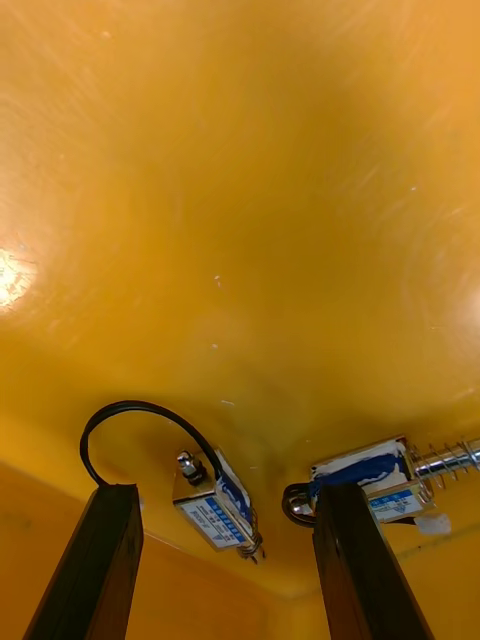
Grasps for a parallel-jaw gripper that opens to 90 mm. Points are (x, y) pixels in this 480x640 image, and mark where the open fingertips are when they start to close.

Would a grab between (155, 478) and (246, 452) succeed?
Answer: Yes

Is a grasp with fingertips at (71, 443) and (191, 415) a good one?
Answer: No

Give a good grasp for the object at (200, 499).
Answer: [[163, 498], [272, 471]]

